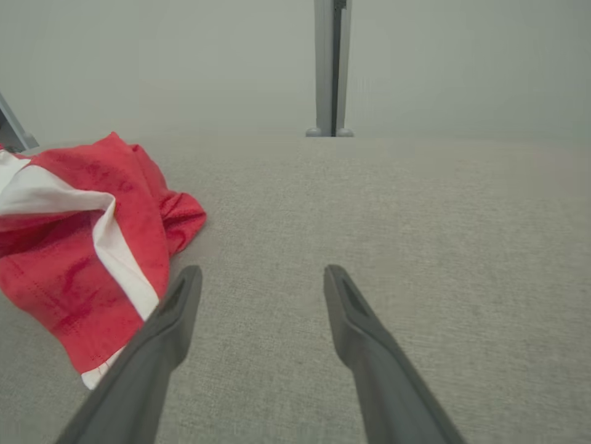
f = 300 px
distance camera the point at (40,415)
Options: 26.5 centimetres | 16.5 centimetres | 42.6 centimetres
16.5 centimetres

What's the camera-distance offset of the point at (516,144) beyond the point at (242,341)?
Options: 11.2 centimetres | 19.3 centimetres
19.3 centimetres

What's the distance from my viewpoint to the point at (234,66)?
Options: 142.3 centimetres | 287.0 centimetres | 578.9 centimetres | 70.5 centimetres
70.5 centimetres

Pick the nearer of the point at (221,147) and the point at (36,35).
Options: the point at (221,147) | the point at (36,35)
the point at (221,147)

Is the gap between the camera and the point at (567,287) smaller than 44 centimetres?
Options: Yes | No
Yes

What distance separates the point at (36,35) from the point at (40,415)?
Options: 175.0 centimetres | 54.2 centimetres | 97.4 centimetres | 314.5 centimetres
97.4 centimetres

